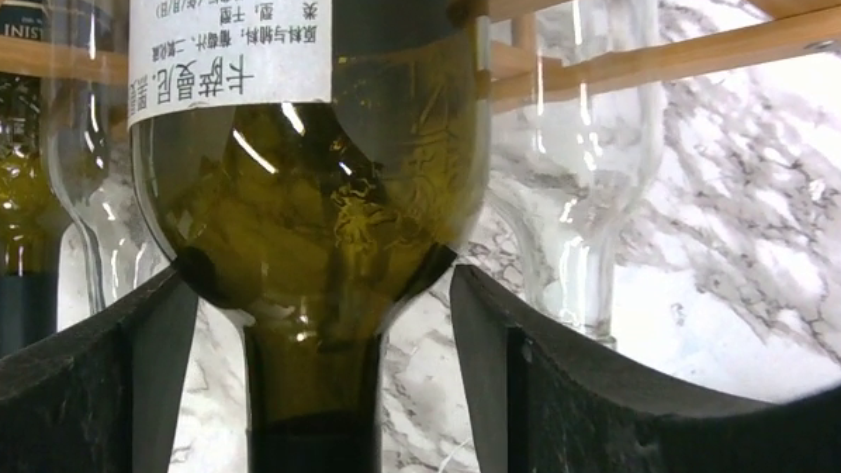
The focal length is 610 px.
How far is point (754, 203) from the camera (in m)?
0.338
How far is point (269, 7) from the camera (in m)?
0.095
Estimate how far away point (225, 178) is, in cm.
10.2
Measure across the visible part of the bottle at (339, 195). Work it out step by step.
Physical size ≈ 6.6 cm
Edges: (138, 195), (481, 195)
Size in the image = 481 - 138 = 343 px
